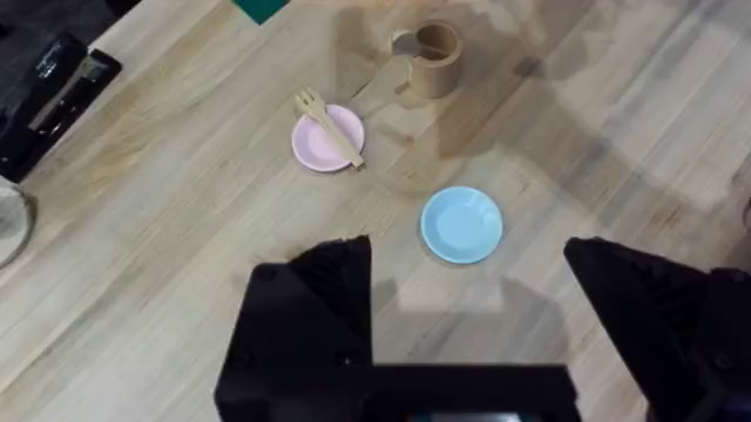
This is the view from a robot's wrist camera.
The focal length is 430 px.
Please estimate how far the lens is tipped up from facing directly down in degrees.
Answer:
18°.
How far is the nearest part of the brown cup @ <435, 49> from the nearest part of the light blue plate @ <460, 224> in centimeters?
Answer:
10.6 cm.
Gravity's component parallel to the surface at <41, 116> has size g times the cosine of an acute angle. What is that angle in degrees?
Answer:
2°.
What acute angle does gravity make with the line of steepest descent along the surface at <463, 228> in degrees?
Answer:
89°.
